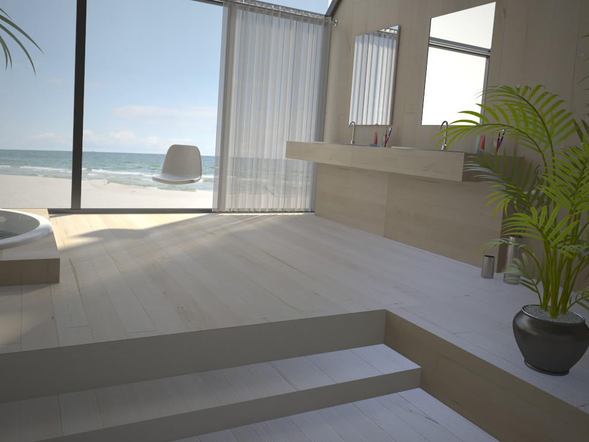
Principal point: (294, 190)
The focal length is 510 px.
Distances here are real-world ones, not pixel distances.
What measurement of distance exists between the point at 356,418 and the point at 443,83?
285 cm

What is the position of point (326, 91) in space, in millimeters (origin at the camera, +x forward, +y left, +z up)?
(5558, -355, 1076)

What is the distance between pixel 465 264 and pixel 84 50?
141 inches

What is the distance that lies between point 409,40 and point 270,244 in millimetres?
2142

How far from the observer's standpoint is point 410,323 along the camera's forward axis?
2293mm

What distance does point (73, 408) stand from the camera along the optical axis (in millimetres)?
1711

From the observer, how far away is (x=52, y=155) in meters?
13.7

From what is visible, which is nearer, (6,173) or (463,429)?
(463,429)

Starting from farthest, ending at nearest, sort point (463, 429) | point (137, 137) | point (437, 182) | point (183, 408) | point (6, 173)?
point (137, 137), point (6, 173), point (437, 182), point (463, 429), point (183, 408)

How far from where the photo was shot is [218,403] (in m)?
1.81

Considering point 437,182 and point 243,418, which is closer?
point 243,418

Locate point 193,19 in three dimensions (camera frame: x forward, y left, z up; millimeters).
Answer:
(14622, 2899, 4912)

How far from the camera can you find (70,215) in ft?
14.5

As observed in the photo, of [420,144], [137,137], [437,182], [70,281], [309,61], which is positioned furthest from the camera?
[137,137]

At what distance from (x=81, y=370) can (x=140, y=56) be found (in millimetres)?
13712

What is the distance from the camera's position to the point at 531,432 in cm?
174

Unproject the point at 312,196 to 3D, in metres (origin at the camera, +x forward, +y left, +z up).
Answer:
(5.57, -0.19, -0.07)

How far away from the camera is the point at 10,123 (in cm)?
1310

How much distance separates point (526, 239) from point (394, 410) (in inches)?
70.9

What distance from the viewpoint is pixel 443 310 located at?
250 centimetres

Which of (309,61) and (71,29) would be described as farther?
(71,29)

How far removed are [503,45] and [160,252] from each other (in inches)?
106

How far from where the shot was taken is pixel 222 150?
5.04m
